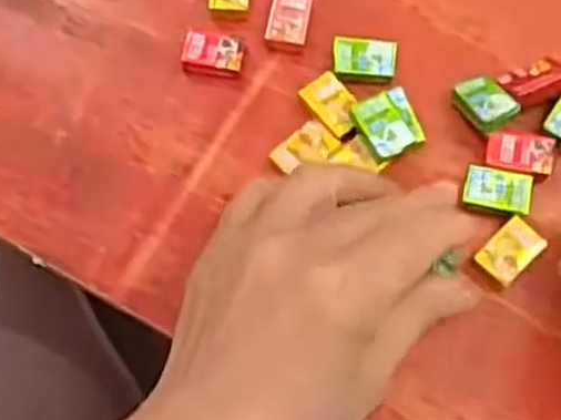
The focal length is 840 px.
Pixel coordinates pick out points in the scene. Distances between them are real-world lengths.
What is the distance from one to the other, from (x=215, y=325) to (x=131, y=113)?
12.0cm

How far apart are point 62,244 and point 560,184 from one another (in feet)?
0.65

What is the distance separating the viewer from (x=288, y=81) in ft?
1.14

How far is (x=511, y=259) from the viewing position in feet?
1.05

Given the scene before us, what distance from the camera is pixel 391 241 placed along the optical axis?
0.903 feet

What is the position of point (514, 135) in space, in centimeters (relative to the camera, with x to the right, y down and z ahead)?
(9.4, -3.0, 33.6)

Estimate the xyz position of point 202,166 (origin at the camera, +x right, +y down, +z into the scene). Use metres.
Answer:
(-0.031, -0.017, 0.338)

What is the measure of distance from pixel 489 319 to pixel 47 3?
227mm

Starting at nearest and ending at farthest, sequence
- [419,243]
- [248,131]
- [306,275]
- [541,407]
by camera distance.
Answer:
[306,275] < [419,243] < [541,407] < [248,131]

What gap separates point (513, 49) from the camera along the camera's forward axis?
0.35 metres

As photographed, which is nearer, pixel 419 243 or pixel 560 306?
pixel 419 243

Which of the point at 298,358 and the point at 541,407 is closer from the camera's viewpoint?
the point at 298,358

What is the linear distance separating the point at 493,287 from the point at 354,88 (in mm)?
96

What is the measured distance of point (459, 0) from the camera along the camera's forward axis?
362mm

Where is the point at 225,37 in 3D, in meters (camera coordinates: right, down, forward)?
(-0.023, -0.072, 0.350)

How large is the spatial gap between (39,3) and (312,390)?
212 millimetres

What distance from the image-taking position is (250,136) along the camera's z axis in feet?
1.12

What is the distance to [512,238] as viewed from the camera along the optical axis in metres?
0.32

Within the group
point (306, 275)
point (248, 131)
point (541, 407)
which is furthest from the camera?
point (248, 131)

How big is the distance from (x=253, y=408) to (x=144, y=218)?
0.340ft

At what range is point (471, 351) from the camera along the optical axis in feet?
1.04

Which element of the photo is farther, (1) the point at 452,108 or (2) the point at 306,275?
(1) the point at 452,108

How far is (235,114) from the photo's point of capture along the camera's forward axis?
1.132ft
